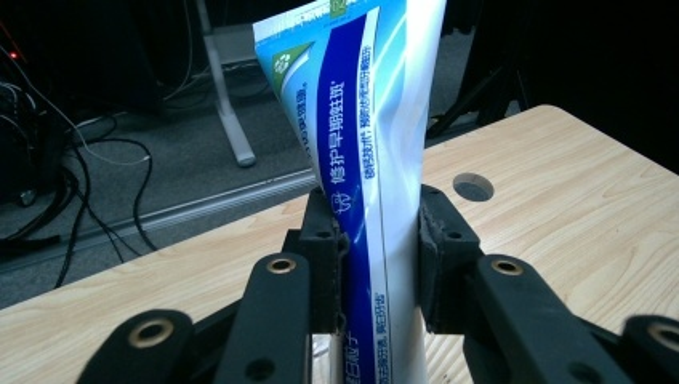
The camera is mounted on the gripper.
From where this photo was taken, how far away is the spot at (615, 228) in meters? Roughly is fine. Answer: ~0.4 meters
Find the real distance, not the image one, between the spot at (170, 82) and the spot at (615, 148). [meters] Roughly is fine. Answer: ~1.7 meters
How far away does the spot at (173, 87) sit from the point where this was shot in meters? Roughly is fine. Answer: ~1.6 meters
Estimate the distance from the camera to the spot at (473, 69). [meters] Roughly is fine. Answer: ~1.4 meters
is the spot at (170, 82) nearer to camera compared to the spot at (615, 148)
(Y/N) Answer: N
How far away from the viewer does the spot at (164, 156) sit in meters? Roughly is fine. Answer: ~1.4 meters
the depth at the spot at (152, 220) in meters? Roughly is fine. Answer: ~1.2 meters
